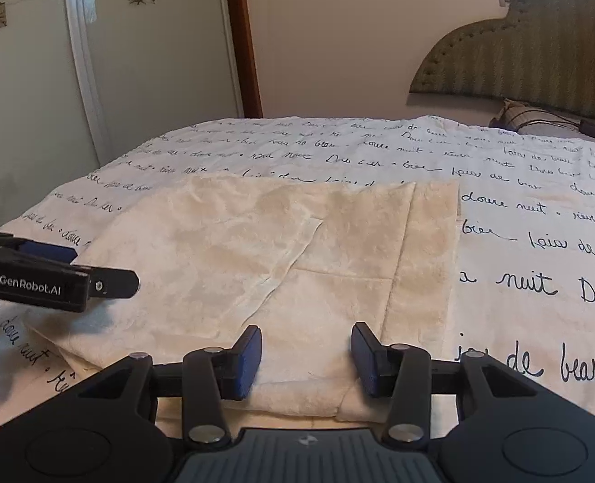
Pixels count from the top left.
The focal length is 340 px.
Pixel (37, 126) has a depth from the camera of 0.712 metres.
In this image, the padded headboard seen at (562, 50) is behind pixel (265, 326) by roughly 0.663 metres.
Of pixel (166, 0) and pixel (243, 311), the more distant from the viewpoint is pixel (166, 0).
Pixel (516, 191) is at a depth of 0.314 metres.
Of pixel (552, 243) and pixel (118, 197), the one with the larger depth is pixel (118, 197).
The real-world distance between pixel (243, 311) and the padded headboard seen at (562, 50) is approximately 1.435 metres.
